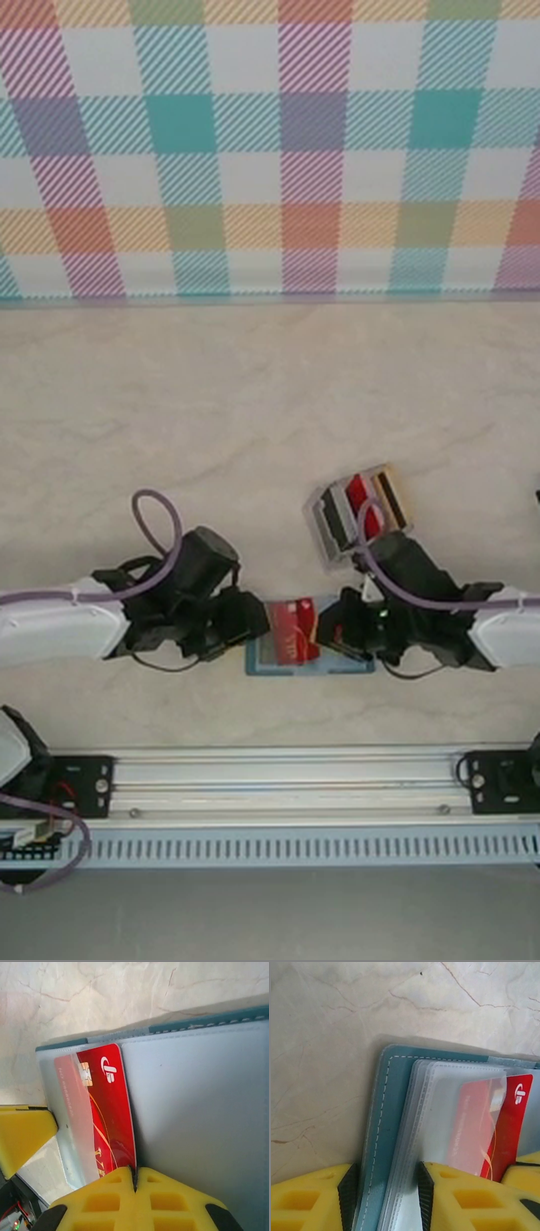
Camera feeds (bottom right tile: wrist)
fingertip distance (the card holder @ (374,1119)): 2.4 centimeters
